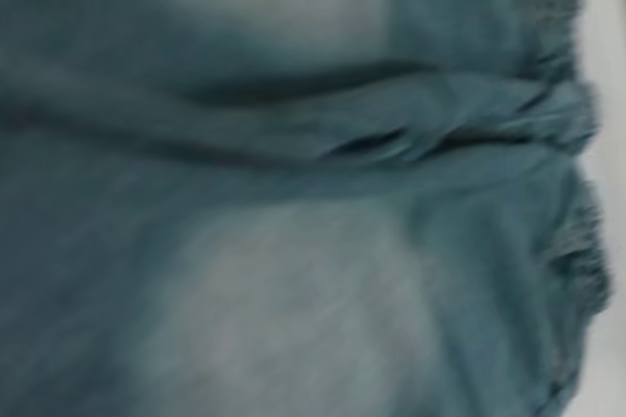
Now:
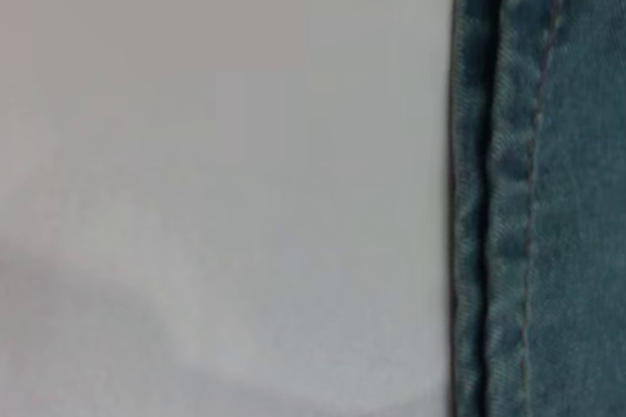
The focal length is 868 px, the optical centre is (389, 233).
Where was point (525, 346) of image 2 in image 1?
out of view
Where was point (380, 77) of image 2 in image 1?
out of view
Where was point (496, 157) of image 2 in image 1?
out of view
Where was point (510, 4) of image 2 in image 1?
out of view
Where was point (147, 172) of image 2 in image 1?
out of view
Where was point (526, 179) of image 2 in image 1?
out of view
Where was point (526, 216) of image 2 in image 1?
out of view
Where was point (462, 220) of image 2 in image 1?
out of view
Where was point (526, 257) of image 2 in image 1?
out of view
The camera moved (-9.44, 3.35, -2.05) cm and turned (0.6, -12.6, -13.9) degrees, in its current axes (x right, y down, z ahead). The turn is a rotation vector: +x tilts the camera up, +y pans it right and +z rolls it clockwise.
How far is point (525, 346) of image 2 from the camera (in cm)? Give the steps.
Same point in image 1: out of view, so can't triangulate
Depth ≈ 20.1 cm
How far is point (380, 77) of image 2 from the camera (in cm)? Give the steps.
Same point in image 1: out of view, so can't triangulate
Depth ≈ 16.5 cm
